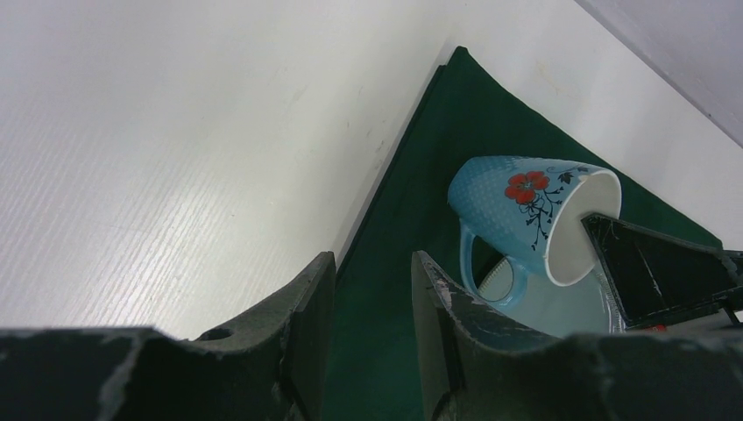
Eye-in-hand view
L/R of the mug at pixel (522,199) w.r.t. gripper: right
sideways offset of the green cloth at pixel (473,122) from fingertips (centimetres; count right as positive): 9.2
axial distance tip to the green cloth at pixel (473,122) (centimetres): 20.5
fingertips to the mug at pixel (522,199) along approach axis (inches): 3.4
